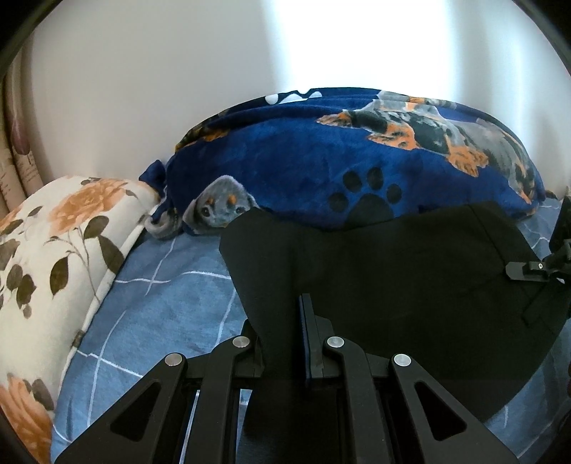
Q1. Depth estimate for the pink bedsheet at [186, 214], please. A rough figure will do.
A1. This photo doesn't show any pink bedsheet.

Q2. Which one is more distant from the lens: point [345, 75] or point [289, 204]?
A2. Point [345, 75] is further.

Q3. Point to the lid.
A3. The camera can't see the lid from here.

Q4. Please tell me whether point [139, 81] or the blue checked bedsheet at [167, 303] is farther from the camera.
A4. Point [139, 81] is the more distant one.

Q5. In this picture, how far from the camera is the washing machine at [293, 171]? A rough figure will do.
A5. I don't see any washing machine in this image.

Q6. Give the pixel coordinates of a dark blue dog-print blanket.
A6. [357, 150]

